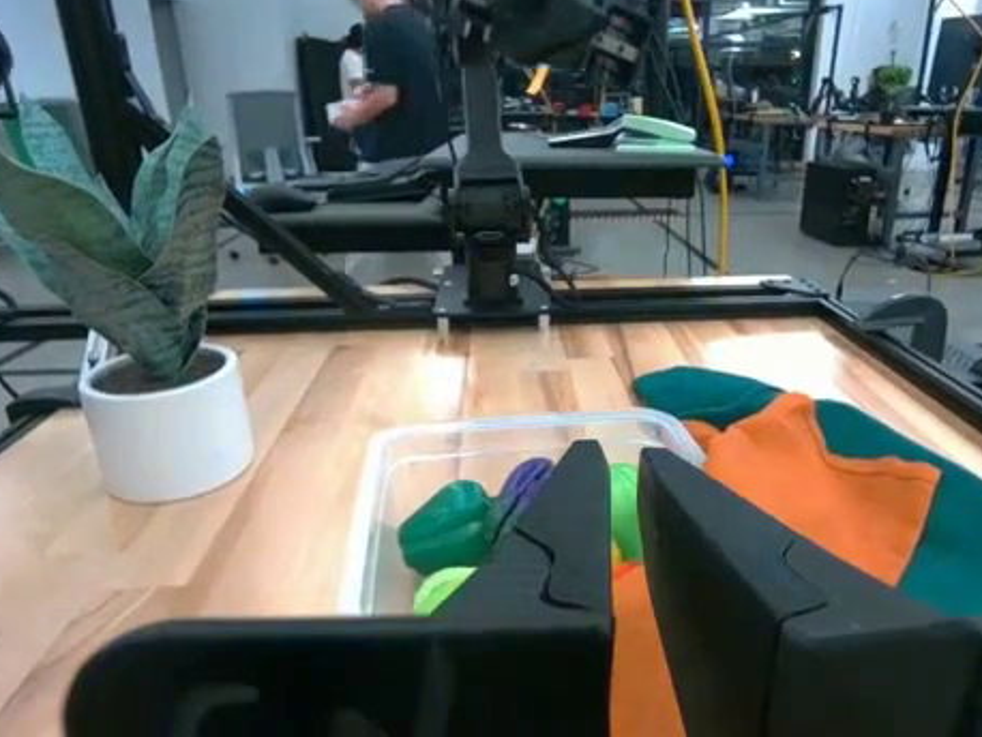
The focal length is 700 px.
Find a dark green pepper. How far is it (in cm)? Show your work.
Pixel: (444, 532)
Edge pixels: (400, 536), (490, 517)
Span in pixels = √((490 - 400)² + (536 - 517)²) = 92 px
True span ≈ 4.8 cm
Distance = focal length · true span / span in pixels = 700 · 4.8 / 92 = 36.5 cm
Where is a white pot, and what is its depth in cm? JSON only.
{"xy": [172, 435], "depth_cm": 43.0}
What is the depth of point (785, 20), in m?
4.99
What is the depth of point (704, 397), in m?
0.55
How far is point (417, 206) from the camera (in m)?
1.10
